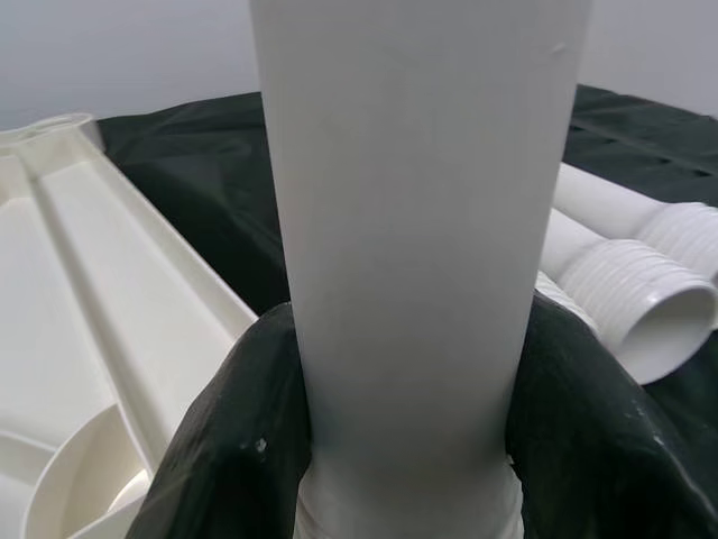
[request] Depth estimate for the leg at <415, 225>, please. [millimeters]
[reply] From where the picture was taken, the leg at <415, 225> is about 53 mm away.
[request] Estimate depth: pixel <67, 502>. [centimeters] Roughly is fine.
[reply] Pixel <67, 502> lies at roughly 12 cm from the camera.
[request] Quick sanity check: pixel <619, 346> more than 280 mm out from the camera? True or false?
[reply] False.
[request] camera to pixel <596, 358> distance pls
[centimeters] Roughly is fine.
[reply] Seen from the camera, pixel <596, 358> lies at a depth of 6 cm.
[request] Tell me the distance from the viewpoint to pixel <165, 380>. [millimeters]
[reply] Looking through the camera, pixel <165, 380> is about 162 mm away.
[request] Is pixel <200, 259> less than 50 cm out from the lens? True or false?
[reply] True.
